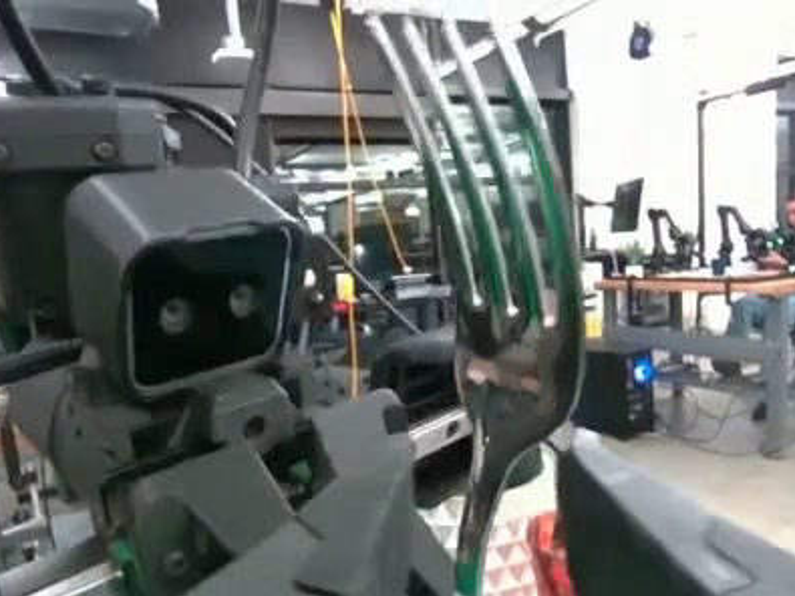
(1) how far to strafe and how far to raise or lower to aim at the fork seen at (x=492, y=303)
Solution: Move 2 mm to the left and 28 mm up.
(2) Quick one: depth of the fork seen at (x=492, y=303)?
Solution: 100 mm.
